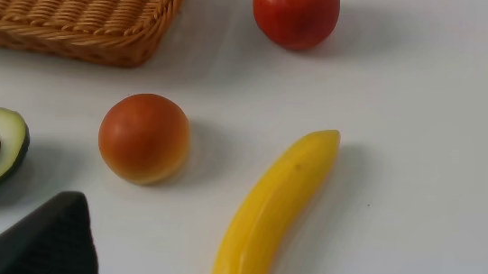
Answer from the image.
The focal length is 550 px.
Check whether the avocado sits less than 20 centimeters away from the jaw tips. Return a boolean.
False

